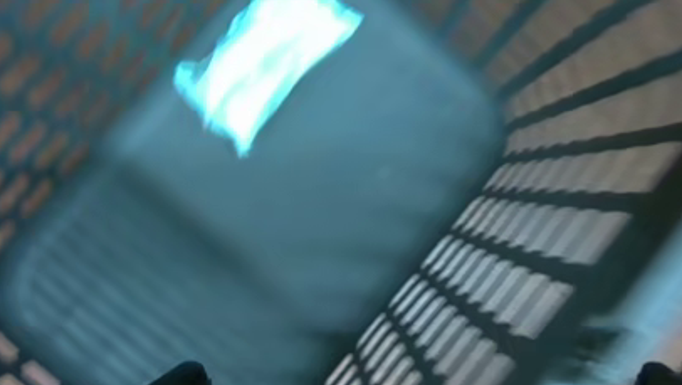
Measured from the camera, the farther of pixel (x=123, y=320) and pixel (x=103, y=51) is pixel (x=123, y=320).
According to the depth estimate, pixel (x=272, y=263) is 16.1 inches from the camera.
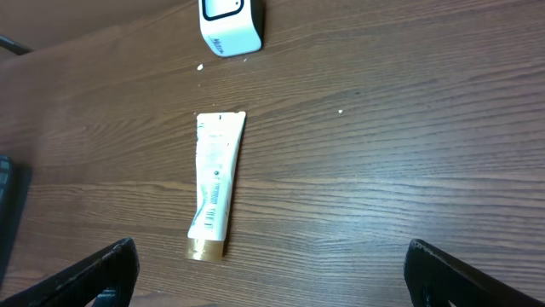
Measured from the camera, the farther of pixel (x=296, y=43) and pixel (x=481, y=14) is pixel (x=296, y=43).
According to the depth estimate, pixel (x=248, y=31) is 16.3 inches from the camera.
